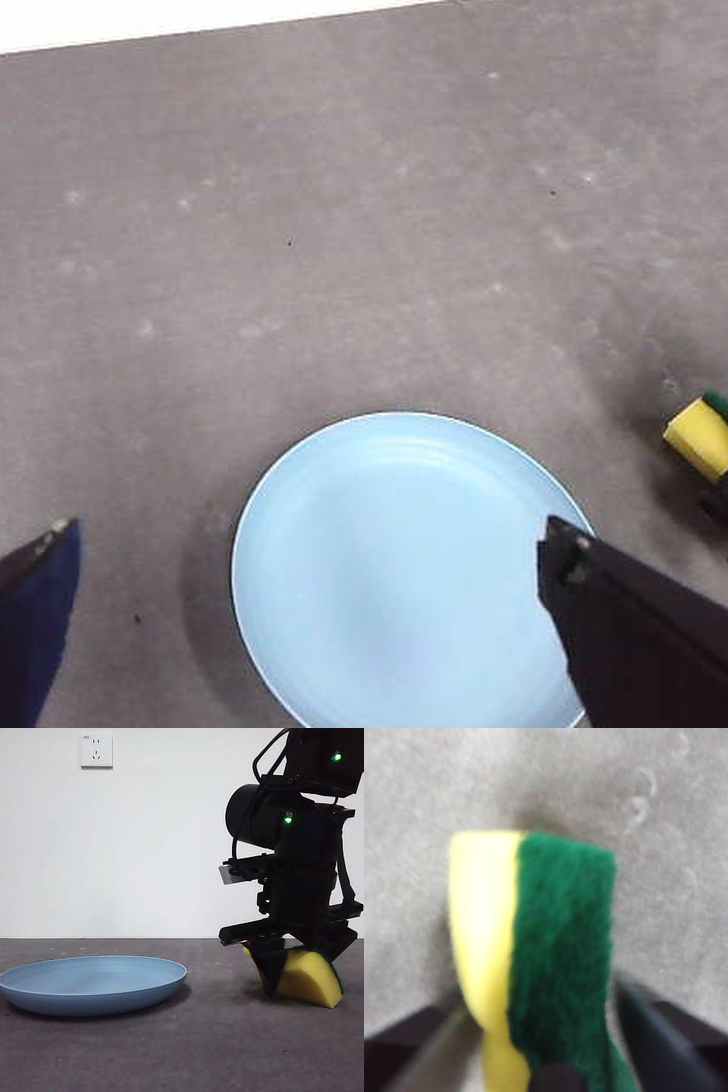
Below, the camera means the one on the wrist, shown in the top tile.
The estimated depth of point (94, 364) from the camera is 51 centimeters.
Comparing point (333, 51) and point (93, 565), the more distant object is point (333, 51).
When point (641, 526) and point (690, 201) are compared by camera distance, the farther is point (690, 201).
